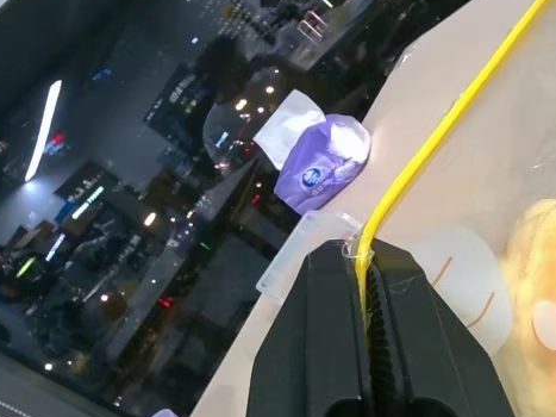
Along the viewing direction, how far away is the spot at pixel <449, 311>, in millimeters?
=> 73
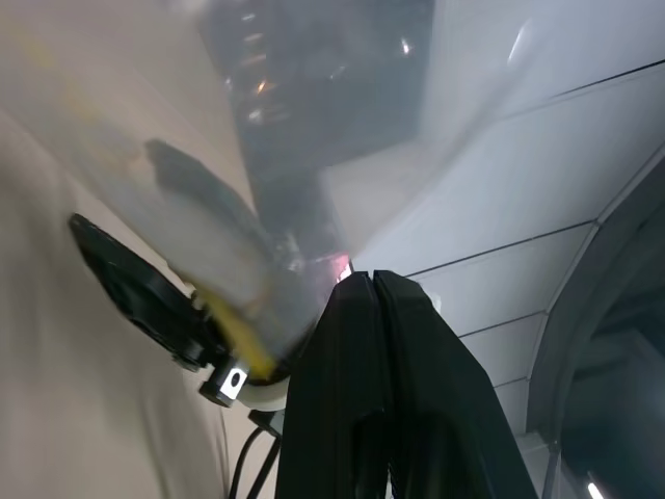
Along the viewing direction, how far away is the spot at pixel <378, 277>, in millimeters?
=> 87
